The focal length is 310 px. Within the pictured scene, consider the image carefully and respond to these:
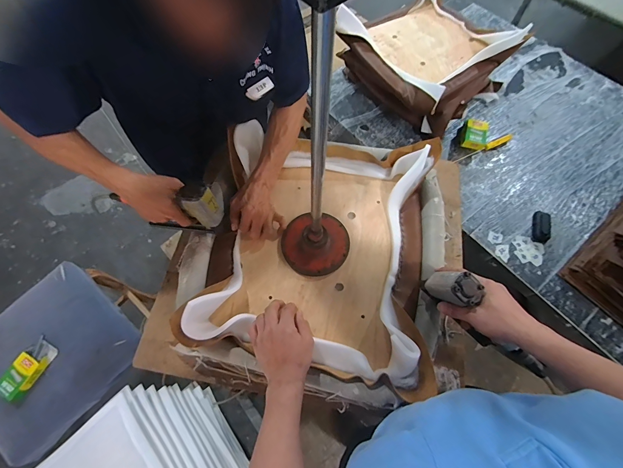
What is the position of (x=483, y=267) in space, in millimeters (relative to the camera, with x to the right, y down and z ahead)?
(594, 115, 1055)

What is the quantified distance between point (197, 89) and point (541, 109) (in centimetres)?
134.8

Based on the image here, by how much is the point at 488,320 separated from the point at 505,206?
779mm

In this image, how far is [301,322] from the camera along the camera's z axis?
56.1 centimetres

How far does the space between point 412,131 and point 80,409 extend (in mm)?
1493

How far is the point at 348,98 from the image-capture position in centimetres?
132.0

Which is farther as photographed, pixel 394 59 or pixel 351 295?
pixel 394 59

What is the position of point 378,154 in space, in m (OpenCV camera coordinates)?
(0.161, -0.192, 0.733)

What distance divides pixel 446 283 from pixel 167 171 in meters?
0.65

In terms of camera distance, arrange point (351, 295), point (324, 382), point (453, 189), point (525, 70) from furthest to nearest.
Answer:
point (525, 70)
point (453, 189)
point (351, 295)
point (324, 382)

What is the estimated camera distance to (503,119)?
1233mm

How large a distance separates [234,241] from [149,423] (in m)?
0.69

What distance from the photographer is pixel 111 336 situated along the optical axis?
99.1 centimetres

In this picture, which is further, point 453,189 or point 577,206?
point 577,206

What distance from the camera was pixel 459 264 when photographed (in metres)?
0.69

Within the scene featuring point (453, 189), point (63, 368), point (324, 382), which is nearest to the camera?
point (324, 382)

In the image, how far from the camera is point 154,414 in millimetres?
971

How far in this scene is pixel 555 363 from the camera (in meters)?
0.41

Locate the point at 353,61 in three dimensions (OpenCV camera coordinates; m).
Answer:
(0.172, -0.708, 1.257)

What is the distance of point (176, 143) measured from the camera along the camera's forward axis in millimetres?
669

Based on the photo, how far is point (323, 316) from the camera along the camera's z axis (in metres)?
0.61

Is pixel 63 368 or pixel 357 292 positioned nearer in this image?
pixel 357 292

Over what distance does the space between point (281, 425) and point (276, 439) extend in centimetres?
1.9
